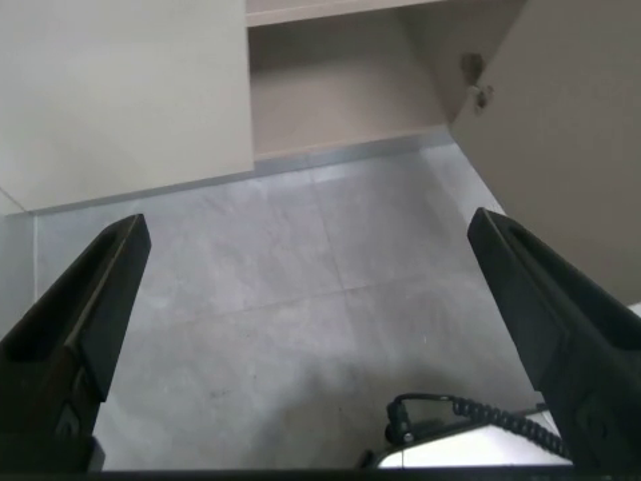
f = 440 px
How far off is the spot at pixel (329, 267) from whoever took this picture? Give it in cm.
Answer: About 82.4 cm from the camera.
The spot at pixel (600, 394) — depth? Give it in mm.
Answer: Somewhere near 81 mm.
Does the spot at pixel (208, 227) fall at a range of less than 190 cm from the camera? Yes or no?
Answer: Yes.
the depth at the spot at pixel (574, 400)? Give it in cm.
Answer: Depth: 8.8 cm.
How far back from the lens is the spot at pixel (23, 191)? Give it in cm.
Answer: It's roughly 64.8 cm from the lens.
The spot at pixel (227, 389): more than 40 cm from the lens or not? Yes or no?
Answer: Yes.
